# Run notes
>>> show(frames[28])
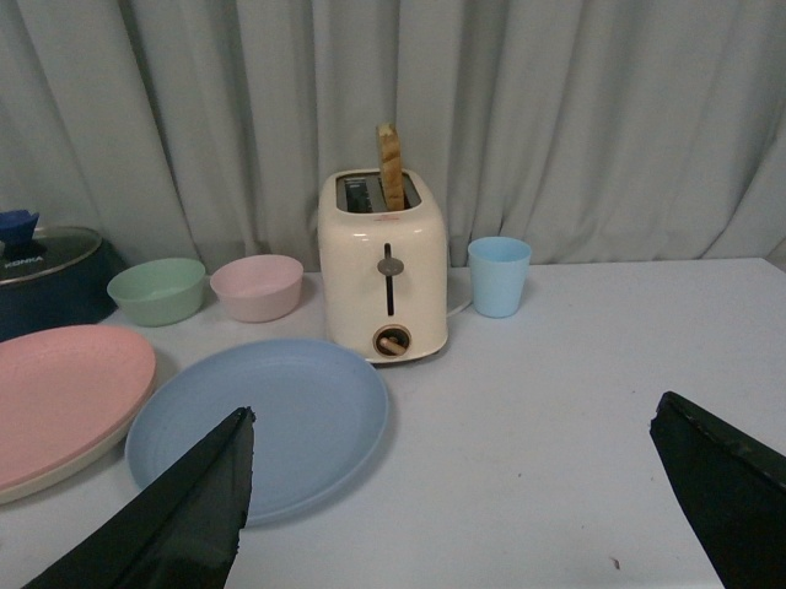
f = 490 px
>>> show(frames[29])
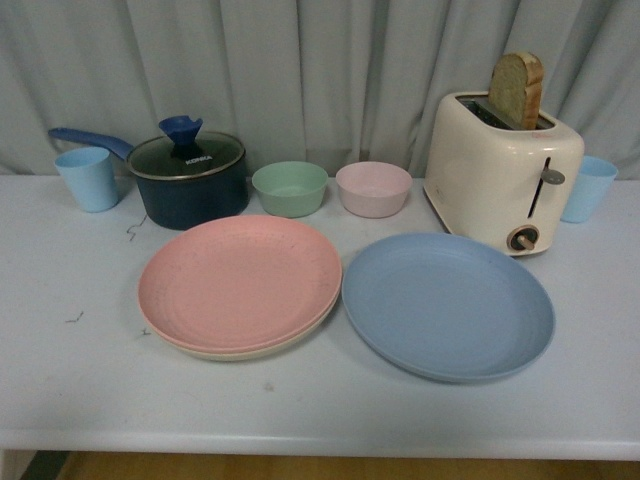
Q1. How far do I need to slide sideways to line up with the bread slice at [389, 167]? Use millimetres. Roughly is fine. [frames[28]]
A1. Probably 14 millimetres to the left.

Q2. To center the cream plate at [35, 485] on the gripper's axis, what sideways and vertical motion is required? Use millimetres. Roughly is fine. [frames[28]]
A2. Just 296 millimetres to the left and 253 millimetres down.

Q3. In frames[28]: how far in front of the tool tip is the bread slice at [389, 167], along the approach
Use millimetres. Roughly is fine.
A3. I'd say 436 millimetres.

